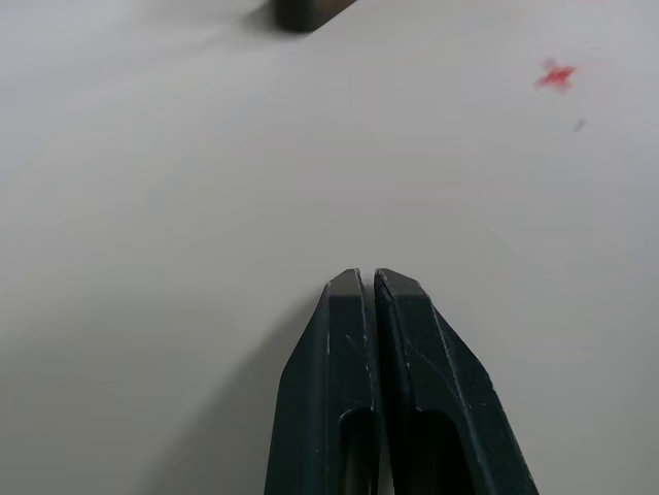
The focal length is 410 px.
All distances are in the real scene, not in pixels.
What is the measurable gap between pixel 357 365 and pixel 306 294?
3.5 centimetres

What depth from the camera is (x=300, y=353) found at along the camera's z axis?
0.228ft

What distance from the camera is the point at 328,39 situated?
167 millimetres

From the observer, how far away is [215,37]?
0.17 m

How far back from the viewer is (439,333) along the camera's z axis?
71 millimetres

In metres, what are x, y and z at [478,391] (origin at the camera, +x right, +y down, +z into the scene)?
(0.023, 0.022, 0.063)

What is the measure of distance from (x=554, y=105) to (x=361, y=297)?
11.5 centimetres

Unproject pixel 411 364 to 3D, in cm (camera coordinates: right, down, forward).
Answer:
(1.3, 1.8, 6.5)

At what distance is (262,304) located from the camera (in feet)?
0.31

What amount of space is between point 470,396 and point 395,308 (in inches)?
0.79

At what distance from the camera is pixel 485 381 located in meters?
0.07

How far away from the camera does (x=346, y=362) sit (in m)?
0.06

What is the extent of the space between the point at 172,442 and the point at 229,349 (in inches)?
0.82

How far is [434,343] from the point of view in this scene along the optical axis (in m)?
0.07

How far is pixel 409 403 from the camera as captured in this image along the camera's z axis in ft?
0.20

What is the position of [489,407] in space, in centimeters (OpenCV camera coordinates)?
(2.4, 2.4, 6.1)
